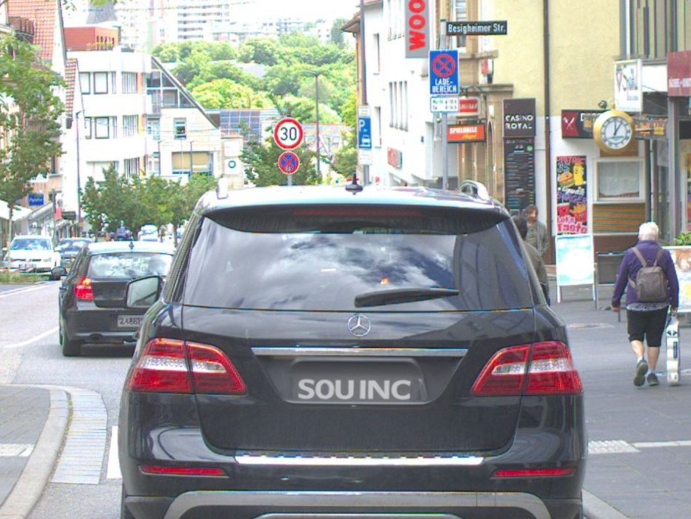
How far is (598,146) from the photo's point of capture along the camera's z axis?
175 feet

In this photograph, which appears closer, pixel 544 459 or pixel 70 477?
pixel 544 459

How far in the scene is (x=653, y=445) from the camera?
17829 millimetres

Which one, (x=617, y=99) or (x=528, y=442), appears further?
(x=617, y=99)

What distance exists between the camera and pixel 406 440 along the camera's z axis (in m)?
9.62

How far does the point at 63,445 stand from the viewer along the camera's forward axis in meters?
17.7

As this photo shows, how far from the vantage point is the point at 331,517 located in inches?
373

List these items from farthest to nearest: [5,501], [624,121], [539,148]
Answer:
1. [539,148]
2. [624,121]
3. [5,501]

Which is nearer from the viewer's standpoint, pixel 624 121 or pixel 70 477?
pixel 70 477

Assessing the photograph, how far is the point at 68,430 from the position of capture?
19371mm

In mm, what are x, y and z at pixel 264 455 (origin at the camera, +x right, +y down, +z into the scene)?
(-308, 740, 9577)

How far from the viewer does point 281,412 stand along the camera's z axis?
9644 mm

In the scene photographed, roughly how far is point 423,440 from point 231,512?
2.56ft

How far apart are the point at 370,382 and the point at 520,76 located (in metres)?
43.8

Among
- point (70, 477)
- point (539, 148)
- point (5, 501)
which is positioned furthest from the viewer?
point (539, 148)

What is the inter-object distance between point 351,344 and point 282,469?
0.54 meters

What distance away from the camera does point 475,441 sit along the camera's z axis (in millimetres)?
9530

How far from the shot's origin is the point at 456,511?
9449 mm

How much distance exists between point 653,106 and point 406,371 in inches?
1446

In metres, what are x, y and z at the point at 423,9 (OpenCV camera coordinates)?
(2.45, -7.87, 79.87)

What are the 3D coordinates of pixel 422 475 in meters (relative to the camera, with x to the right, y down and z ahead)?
(0.29, 0.80, 9.44)

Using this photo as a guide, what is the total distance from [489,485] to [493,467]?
12 cm

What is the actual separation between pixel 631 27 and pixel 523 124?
3033 millimetres
